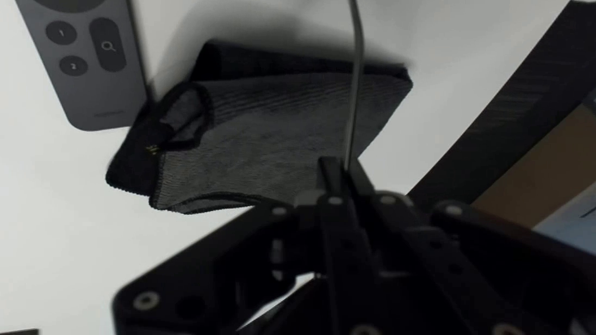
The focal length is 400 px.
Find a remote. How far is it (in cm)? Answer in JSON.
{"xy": [93, 68], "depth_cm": 20.7}
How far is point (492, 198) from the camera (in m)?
2.421
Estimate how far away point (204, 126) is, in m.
0.189
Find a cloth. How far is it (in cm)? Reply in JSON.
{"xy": [261, 134], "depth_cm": 26.9}
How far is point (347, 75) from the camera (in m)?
0.231
